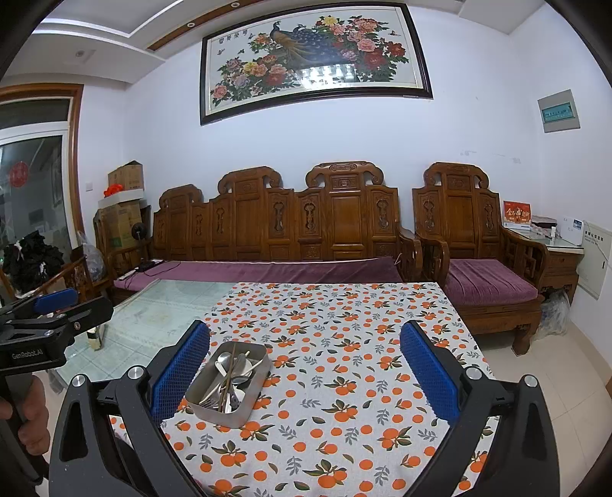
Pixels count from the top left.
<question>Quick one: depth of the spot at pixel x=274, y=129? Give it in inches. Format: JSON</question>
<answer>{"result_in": 59.7}</answer>
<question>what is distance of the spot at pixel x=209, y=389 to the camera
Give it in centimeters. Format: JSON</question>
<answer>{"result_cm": 43.2}</answer>
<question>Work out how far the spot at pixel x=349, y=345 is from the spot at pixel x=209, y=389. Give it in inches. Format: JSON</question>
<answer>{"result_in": 14.0}</answer>
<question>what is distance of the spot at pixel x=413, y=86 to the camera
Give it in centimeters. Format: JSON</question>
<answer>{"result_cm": 118.6}</answer>
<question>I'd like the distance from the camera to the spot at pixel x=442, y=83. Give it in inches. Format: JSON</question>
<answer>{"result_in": 44.1}</answer>
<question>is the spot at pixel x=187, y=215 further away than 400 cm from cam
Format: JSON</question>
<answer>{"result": false}</answer>
